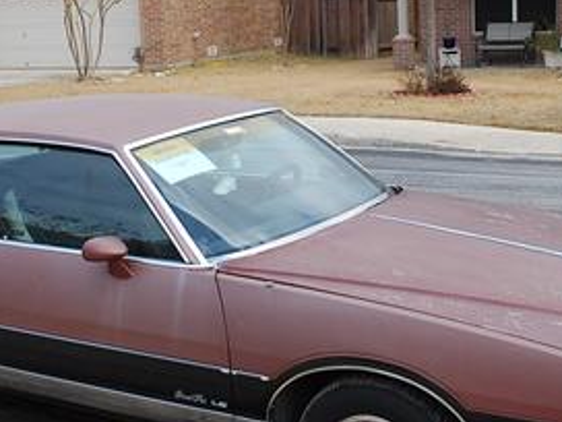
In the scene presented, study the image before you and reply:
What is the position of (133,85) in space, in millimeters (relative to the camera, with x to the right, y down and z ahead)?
(-3254, -2752, 26810)

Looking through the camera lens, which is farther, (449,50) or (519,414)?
(449,50)

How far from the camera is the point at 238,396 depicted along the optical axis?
4752 millimetres

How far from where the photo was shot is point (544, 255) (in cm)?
495

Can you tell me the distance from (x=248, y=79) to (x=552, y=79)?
677cm

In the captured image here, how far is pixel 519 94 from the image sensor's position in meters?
21.8

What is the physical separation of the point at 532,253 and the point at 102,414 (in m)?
2.09

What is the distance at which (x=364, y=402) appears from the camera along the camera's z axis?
4423mm

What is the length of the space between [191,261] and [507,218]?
1.60 m

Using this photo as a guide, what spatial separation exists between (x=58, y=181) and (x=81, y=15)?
1003 inches

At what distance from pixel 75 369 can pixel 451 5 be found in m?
23.9

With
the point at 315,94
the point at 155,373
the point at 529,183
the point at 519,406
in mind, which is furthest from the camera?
the point at 315,94

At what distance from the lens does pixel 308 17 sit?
111ft

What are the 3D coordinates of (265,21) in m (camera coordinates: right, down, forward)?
(-0.45, -5.46, 35.25)

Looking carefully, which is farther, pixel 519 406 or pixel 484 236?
pixel 484 236

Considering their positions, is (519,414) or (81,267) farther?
(81,267)

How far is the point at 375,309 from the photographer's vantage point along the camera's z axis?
14.4 ft

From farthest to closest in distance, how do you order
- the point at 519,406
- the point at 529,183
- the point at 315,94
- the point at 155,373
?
the point at 315,94
the point at 529,183
the point at 155,373
the point at 519,406

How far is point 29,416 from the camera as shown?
20.3ft

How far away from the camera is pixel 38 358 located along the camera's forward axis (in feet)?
17.5

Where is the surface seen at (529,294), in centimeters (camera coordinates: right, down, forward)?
(91, 31, 450)

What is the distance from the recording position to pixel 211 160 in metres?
5.43

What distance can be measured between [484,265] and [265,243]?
890 millimetres
